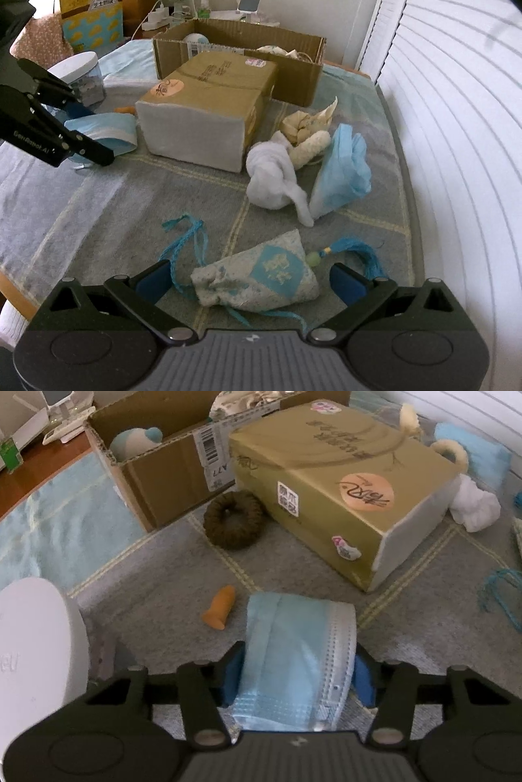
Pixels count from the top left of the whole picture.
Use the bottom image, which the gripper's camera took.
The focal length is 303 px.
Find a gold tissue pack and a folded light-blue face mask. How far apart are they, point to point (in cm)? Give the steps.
Gold tissue pack: at (335, 487), depth ~ 15.3 cm
Folded light-blue face mask: at (297, 661), depth ~ 12.3 cm
Gap across the image ~ 8.5 cm
Depth gap = 15.3 - 12.3 = 3.0 cm
Straight-line distance = sqrt(gap across the image**2 + depth gap**2) = sqrt(8.5**2 + 3.0**2) = 9.0 cm
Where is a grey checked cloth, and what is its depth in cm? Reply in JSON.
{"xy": [180, 564], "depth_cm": 20.0}
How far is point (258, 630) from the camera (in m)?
0.132
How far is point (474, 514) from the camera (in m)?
0.200
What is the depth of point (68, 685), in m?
0.087
